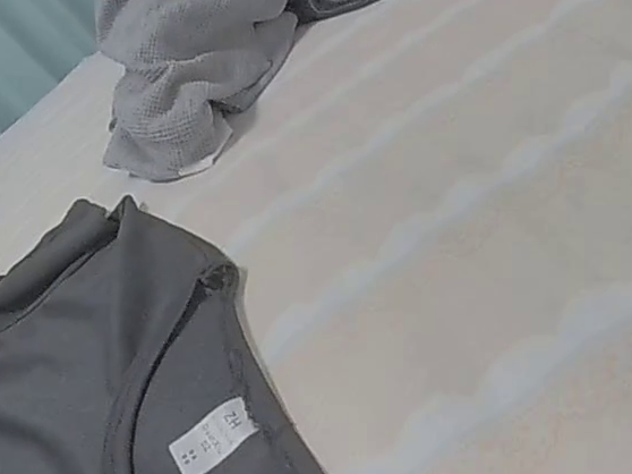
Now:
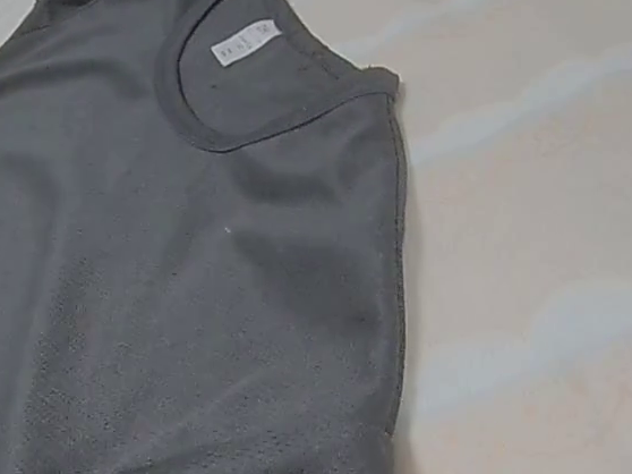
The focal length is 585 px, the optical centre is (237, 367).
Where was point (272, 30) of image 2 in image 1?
[245, 421]
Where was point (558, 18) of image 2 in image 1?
out of view
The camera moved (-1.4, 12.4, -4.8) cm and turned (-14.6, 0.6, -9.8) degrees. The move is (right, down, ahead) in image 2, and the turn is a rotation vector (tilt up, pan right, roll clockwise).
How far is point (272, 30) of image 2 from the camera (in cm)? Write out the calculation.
Match in image 1: (245, 421)
Lens distortion: too large to triangulate
Depth ~ 24.6 cm
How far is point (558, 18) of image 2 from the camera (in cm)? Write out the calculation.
Match in image 1: out of view, so can't triangulate
Depth ~ 16.9 cm
